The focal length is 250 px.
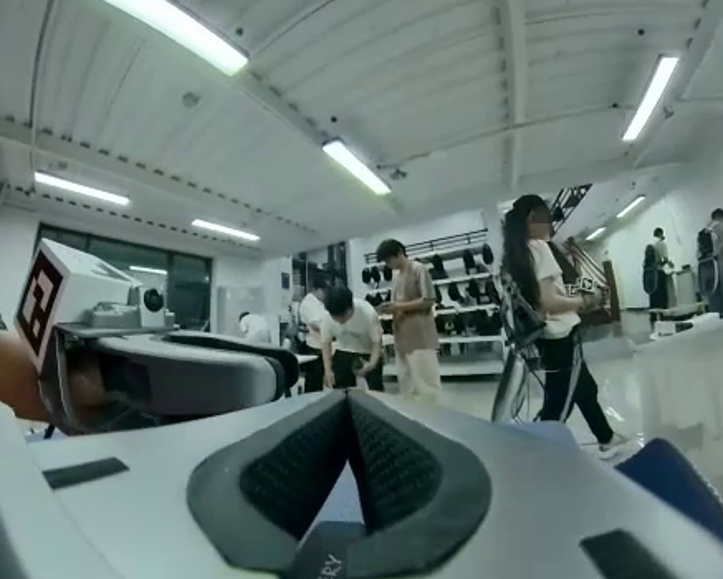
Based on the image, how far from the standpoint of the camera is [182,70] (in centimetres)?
126.6

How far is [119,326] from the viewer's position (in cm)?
11.6

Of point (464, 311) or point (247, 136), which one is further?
point (464, 311)

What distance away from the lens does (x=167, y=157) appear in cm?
225.2

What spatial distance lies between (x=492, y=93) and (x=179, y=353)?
289.7 cm

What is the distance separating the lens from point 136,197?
276.5 centimetres

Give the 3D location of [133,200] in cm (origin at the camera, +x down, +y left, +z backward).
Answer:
(-128.7, 347.6, -281.7)

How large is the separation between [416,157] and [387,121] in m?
0.648

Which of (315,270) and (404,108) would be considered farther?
(315,270)

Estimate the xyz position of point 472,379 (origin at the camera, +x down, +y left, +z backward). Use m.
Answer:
(1.308, -1.588, -3.377)

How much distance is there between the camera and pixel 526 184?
327.2 cm

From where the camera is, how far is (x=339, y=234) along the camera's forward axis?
467.8cm

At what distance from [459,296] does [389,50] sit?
2.999m

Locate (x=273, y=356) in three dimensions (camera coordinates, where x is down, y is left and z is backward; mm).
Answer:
(43, 55, -151)

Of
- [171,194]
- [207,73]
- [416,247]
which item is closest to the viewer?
[207,73]

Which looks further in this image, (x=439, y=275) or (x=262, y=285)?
(x=262, y=285)

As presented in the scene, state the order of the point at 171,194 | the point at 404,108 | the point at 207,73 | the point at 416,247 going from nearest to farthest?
the point at 207,73 → the point at 404,108 → the point at 171,194 → the point at 416,247

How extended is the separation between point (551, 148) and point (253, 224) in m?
4.730

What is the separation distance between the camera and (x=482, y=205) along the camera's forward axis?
364.5cm

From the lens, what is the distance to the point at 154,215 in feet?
11.164

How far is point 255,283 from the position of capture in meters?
4.869

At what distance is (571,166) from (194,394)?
4.633m

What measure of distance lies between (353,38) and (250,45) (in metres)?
0.763
